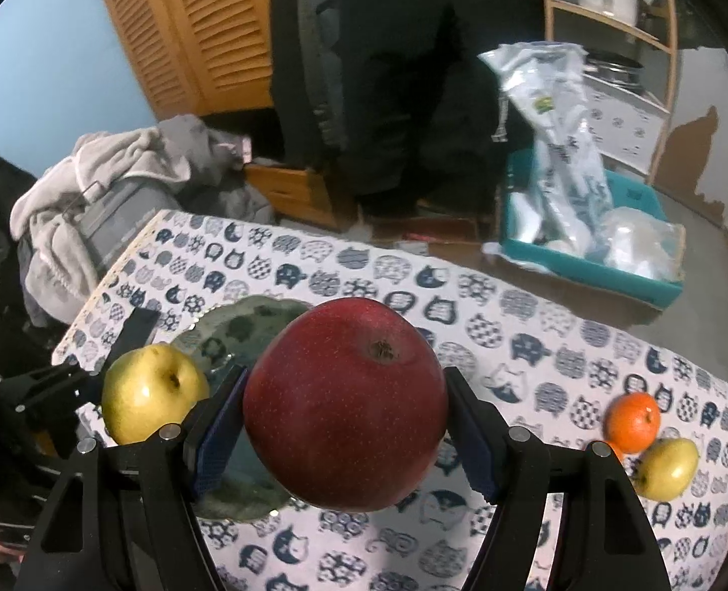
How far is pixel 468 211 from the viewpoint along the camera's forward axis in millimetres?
688

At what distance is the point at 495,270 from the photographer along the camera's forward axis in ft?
1.508

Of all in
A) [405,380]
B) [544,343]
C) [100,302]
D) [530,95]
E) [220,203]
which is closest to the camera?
[405,380]

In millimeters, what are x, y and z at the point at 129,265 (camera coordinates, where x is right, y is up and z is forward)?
(-437, 55, 458)

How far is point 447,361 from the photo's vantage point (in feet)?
0.923

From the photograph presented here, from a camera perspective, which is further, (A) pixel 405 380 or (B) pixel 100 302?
(B) pixel 100 302

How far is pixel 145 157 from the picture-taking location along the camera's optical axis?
18.33 inches

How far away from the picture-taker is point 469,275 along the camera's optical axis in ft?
1.081

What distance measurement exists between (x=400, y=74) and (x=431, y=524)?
0.553 m

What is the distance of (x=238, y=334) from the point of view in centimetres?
36.7

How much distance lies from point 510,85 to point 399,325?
0.411 meters

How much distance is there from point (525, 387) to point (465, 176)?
1.408ft

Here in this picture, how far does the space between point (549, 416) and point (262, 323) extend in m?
0.345

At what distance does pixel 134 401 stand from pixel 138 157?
597mm

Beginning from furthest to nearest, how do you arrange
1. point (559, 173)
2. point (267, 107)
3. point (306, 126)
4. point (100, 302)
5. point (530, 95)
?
point (267, 107) > point (306, 126) > point (100, 302) > point (559, 173) > point (530, 95)

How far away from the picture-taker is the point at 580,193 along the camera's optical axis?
0.377 metres

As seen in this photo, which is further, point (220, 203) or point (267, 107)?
point (220, 203)

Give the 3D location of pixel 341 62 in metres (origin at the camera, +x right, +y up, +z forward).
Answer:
(-0.030, 0.367, 0.387)

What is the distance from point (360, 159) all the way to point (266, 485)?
0.503 metres

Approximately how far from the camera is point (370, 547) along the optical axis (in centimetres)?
19.4

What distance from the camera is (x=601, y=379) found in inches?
9.98

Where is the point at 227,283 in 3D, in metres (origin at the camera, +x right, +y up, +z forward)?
(-0.197, 0.018, 0.417)
